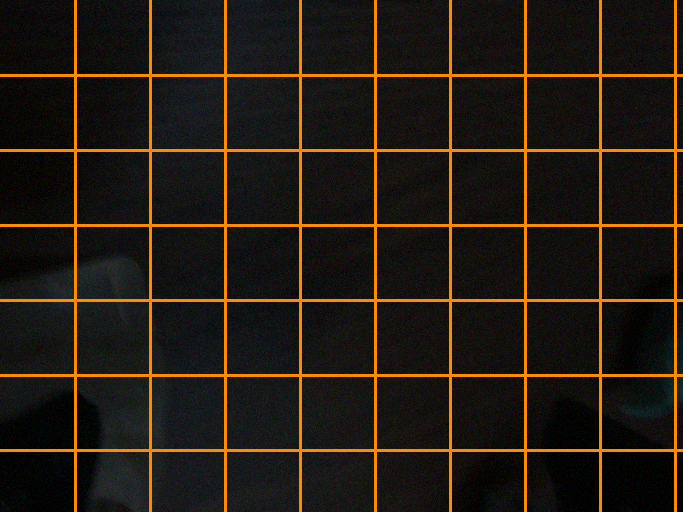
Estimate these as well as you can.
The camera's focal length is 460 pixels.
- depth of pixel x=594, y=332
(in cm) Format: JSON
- {"result_cm": 24.6}
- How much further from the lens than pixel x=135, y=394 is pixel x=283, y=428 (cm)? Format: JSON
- {"result_cm": 4.4}
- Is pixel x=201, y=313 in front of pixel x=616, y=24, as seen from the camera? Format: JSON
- {"result": true}
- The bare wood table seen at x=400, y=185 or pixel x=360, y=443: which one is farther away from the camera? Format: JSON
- {"result": "pixel x=360, y=443"}
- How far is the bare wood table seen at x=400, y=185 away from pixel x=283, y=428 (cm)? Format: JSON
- {"result_cm": 10.5}
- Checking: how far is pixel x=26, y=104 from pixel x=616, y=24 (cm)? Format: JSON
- {"result_cm": 20.7}
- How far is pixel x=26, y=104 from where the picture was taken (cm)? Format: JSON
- {"result_cm": 11.3}
